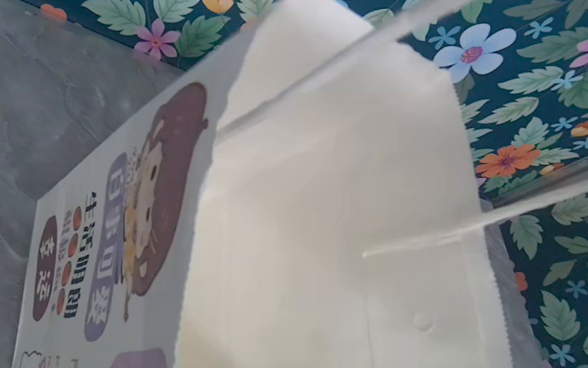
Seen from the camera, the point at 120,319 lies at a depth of 11.1 centimetres.
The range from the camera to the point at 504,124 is 75.6 centimetres.
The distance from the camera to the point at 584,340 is 80.8 centimetres.
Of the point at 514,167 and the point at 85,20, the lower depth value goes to the point at 85,20.
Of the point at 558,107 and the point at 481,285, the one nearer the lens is the point at 481,285.
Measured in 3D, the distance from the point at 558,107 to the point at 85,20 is 67.4 centimetres.
